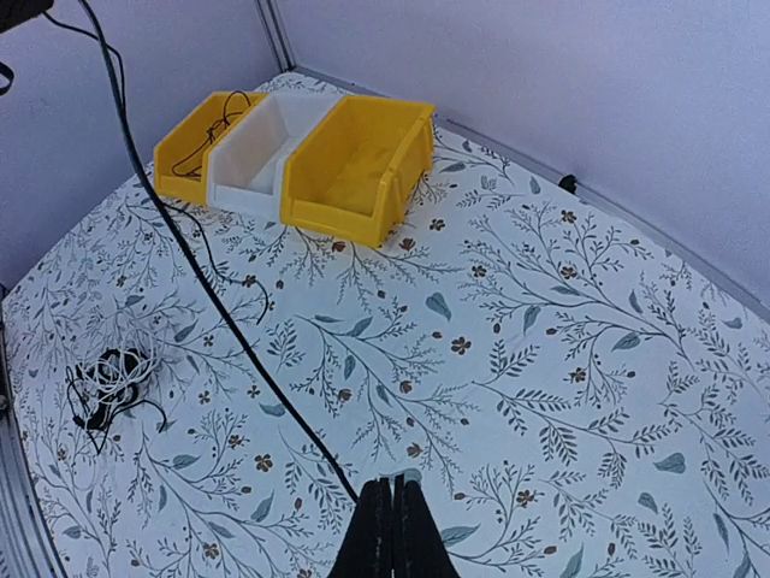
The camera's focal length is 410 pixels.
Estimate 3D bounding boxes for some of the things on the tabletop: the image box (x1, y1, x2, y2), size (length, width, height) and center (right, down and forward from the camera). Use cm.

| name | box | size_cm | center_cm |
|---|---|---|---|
| white cable bundle | [78, 309, 162, 421] | [13.1, 12.6, 4.0] | [-31.4, 7.9, 38.2] |

